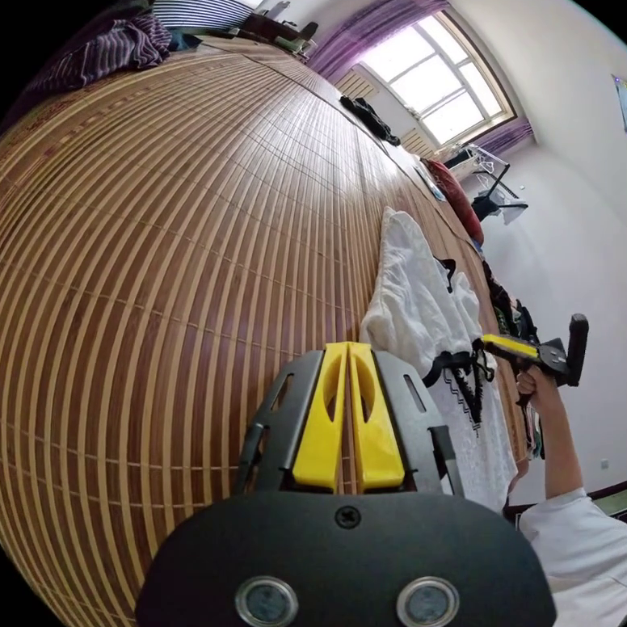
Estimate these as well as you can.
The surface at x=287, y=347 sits 0.198 m from the camera.
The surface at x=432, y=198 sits 1.134 m from the camera.
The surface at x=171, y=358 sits 0.134 m from the camera.
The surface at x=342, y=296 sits 0.274 m from the camera.
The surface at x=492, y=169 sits 2.499 m from the camera.
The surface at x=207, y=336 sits 0.157 m from the camera.
